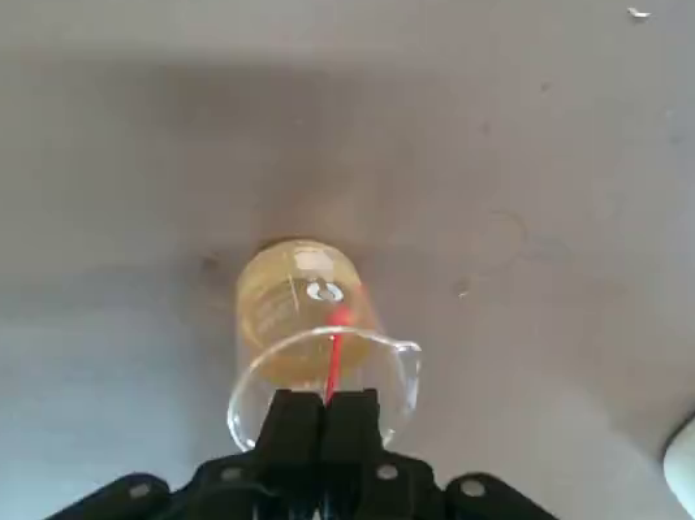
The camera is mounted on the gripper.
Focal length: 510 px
### Tell me the distance from the viewpoint to the measuring cup at (x=250, y=403). I need it in m. Use a full sentence.
In camera coordinates, the measuring cup at (x=250, y=403) has a depth of 0.209 m.

### In this photo, does the surface at (x=33, y=247) lie less than 0.6 m from the point the shot was taken from?
yes

### Measure the surface at (x=285, y=186) to the measuring cup at (x=250, y=403), straight line. I need it in m. Use a full sentence.
The distance of the surface at (x=285, y=186) from the measuring cup at (x=250, y=403) is about 0.109 m.

### Say the depth of the surface at (x=258, y=92). I need it in m. Use a full sentence.
The camera is separated from the surface at (x=258, y=92) by 0.235 m.

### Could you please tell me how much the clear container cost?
Sorry, the photo can't show that.

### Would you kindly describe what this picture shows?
A black gripper holds a thin red item in a clear, spouted container with tan liquid in it, on a plain greyish surface.

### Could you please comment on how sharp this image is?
The image is somewhat soft and lacks fine detail.

